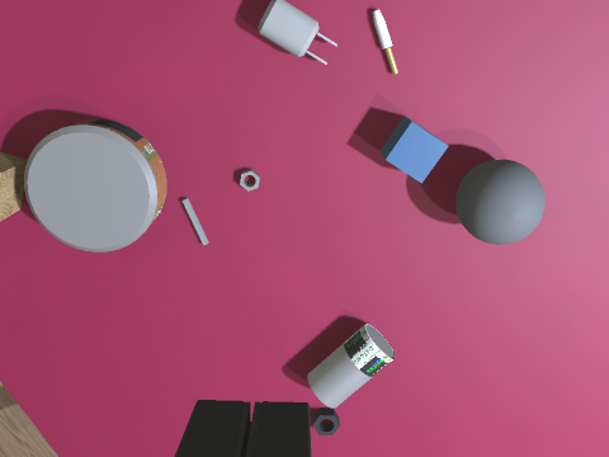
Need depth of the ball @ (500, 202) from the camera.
341 mm
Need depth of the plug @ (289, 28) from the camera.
338 mm
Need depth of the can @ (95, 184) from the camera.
357 mm
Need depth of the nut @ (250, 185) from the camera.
390 mm
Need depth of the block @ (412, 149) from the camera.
355 mm
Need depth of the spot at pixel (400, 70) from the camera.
368 mm
